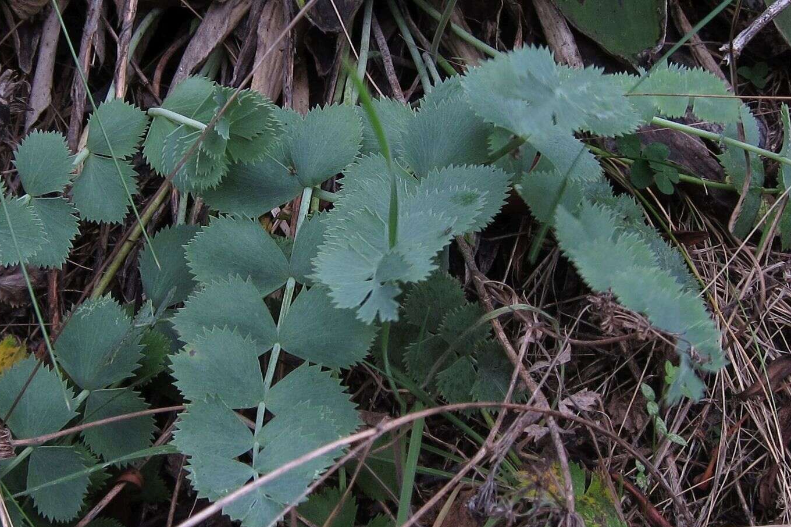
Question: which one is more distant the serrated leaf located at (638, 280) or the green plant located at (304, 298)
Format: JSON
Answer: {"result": "green plant"}

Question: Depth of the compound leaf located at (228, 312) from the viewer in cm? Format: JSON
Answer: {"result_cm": 44.4}

